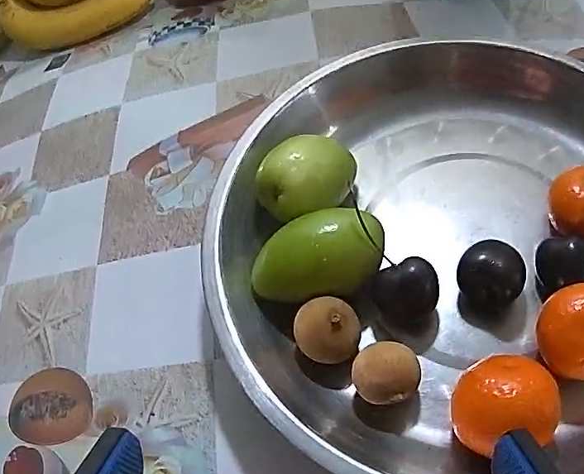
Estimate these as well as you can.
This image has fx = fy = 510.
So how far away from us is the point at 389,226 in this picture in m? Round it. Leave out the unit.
0.24
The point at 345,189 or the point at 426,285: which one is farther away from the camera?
point at 345,189
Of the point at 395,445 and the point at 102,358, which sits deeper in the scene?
point at 102,358
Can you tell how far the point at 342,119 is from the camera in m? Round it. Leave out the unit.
0.26
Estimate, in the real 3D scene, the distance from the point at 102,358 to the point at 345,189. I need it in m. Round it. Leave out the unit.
0.14
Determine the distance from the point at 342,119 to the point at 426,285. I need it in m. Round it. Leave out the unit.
0.11
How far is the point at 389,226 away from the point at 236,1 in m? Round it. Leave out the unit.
0.25
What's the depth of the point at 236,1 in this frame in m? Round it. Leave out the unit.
0.38
